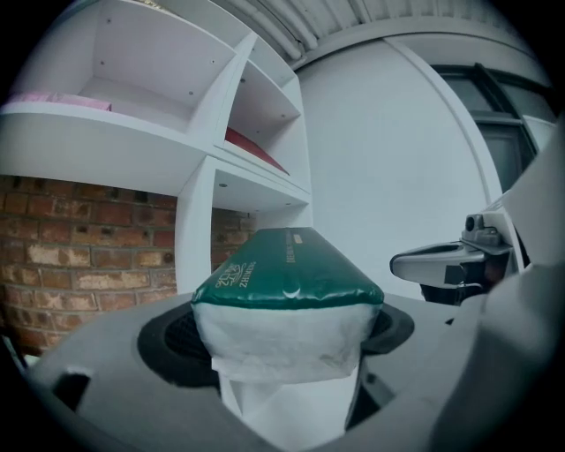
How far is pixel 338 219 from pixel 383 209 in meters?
0.228

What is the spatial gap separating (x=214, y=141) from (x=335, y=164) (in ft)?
2.290

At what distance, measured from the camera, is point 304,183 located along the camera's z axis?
1.229ft

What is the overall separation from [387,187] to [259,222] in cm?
60.8

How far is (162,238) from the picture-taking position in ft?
1.043

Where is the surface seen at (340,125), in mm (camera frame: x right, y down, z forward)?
(350, -606, 660)

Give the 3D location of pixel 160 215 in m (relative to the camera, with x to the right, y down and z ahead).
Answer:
(-0.364, -0.028, 0.314)

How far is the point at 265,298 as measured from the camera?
6.2cm

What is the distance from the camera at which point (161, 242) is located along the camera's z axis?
31.3cm

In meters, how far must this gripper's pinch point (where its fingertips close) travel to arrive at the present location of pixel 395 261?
0.130

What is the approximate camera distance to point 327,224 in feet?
2.321

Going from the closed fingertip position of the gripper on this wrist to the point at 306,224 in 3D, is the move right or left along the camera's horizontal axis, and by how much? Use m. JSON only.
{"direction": "right", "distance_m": 0.058}

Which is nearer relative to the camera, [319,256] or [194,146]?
[319,256]

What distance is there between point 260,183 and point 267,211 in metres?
0.233

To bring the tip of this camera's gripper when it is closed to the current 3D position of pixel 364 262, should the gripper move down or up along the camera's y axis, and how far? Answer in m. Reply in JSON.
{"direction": "down", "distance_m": 0.131}

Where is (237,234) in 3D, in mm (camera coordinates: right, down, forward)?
(-186, 37, 527)

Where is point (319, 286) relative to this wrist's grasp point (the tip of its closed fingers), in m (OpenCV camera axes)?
(0.012, -0.021, -0.044)

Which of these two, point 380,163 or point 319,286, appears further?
point 380,163

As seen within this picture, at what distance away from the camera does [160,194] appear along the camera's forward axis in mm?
312

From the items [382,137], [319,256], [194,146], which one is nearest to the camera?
[319,256]

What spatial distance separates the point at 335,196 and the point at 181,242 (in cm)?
69.6

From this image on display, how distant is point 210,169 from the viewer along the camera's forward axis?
0.155m

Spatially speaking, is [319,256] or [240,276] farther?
[319,256]

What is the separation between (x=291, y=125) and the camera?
1.376ft

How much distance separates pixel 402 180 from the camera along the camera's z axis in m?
0.478

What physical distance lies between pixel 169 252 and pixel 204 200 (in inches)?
12.89

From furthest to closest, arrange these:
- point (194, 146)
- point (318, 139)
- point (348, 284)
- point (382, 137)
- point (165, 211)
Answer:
point (318, 139), point (382, 137), point (165, 211), point (194, 146), point (348, 284)
